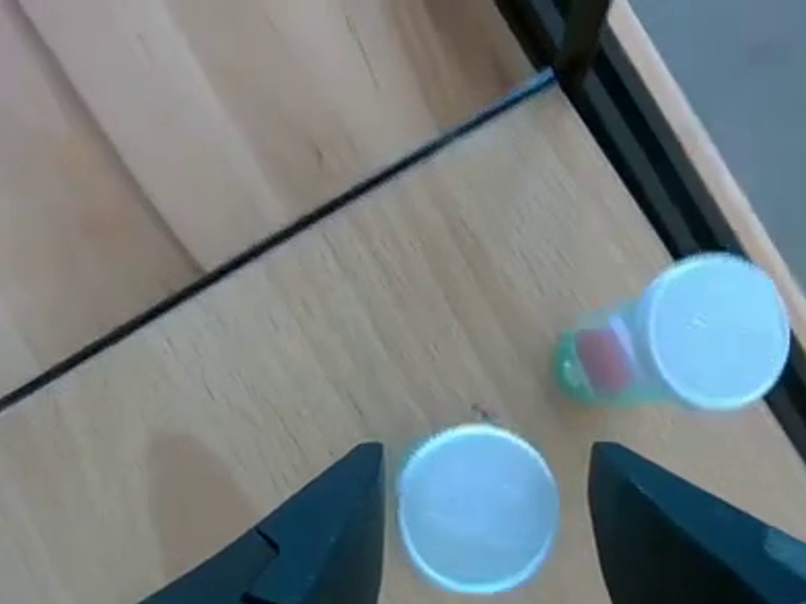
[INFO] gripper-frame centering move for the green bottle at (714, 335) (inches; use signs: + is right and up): (1.4, 0.8)
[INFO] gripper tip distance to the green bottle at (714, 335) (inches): 1.7
